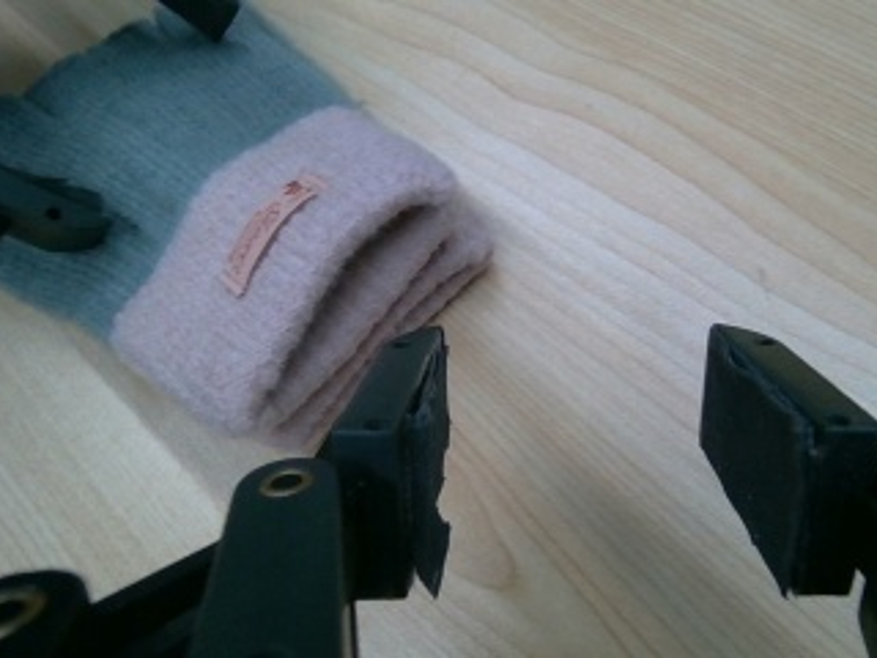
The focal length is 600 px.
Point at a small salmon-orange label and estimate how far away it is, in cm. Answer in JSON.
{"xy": [269, 217], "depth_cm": 13.1}
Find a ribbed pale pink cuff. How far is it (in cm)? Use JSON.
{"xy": [327, 250], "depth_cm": 12.7}
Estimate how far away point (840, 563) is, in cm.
7.2
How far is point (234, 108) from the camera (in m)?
0.185
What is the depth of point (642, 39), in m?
0.199
